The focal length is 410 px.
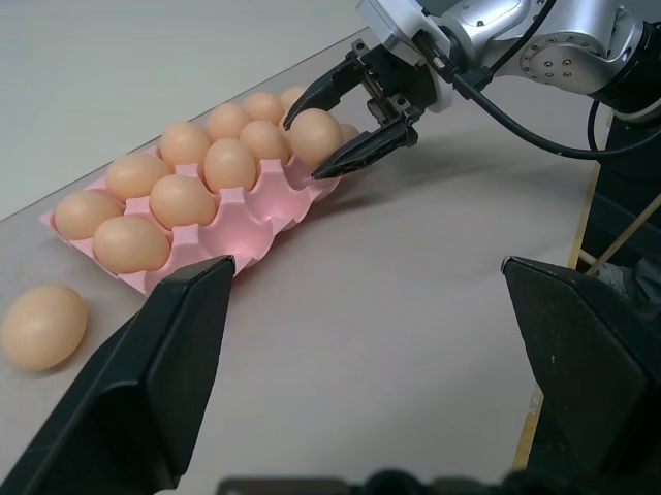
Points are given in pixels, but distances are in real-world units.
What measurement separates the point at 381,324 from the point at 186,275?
0.20 meters

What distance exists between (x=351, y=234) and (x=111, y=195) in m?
0.17

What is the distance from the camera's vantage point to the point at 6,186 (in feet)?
1.03

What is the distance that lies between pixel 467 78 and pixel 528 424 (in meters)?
0.22

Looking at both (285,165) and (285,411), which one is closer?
(285,411)

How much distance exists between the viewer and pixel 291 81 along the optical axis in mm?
477

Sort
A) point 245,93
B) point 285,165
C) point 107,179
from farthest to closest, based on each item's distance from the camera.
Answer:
point 245,93, point 285,165, point 107,179

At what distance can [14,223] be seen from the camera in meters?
0.29

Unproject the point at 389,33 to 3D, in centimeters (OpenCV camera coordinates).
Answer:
(3.7, -13.4, 25.0)

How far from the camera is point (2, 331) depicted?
210mm

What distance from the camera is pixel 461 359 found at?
253mm

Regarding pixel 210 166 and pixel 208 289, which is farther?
pixel 210 166

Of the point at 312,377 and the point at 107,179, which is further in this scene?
the point at 107,179

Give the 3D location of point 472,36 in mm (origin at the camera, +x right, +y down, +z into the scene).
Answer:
(94, -142, 268)

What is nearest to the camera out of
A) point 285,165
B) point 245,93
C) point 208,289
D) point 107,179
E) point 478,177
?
point 208,289

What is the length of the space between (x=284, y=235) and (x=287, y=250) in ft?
0.05

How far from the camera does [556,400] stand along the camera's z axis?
81 millimetres

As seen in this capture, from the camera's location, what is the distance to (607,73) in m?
0.28

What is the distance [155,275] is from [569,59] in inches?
12.24

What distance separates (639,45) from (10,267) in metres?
0.45

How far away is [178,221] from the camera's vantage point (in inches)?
10.67

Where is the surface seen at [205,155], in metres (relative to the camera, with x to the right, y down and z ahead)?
(-0.095, -0.072, 0.308)

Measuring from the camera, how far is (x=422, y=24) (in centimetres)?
24.7
